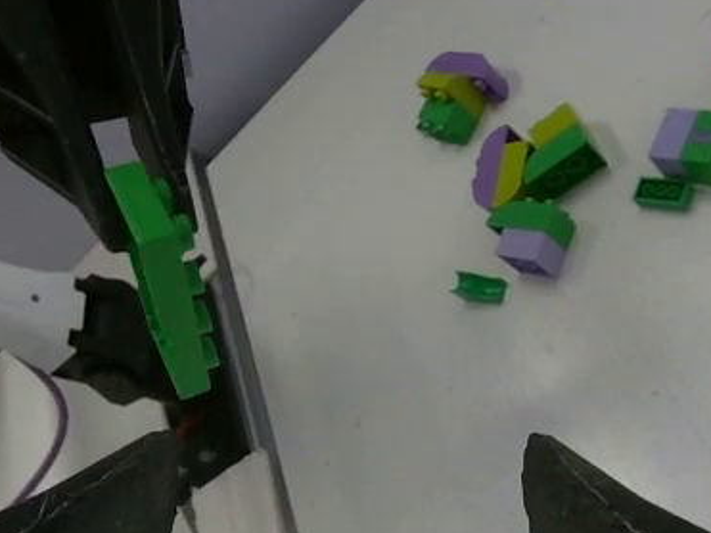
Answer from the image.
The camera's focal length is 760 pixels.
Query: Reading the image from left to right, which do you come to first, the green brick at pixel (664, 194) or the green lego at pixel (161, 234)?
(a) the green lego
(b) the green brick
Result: (a) the green lego
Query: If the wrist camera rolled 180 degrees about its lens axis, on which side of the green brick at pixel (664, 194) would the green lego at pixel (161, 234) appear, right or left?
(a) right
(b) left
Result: (a) right
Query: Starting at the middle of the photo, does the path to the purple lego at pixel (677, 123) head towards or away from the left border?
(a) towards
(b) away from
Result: (b) away from
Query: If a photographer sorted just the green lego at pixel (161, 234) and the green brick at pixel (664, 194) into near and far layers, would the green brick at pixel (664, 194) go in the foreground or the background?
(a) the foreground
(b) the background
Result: (b) the background
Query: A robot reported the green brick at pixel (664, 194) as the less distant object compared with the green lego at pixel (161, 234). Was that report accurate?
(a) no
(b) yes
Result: (a) no
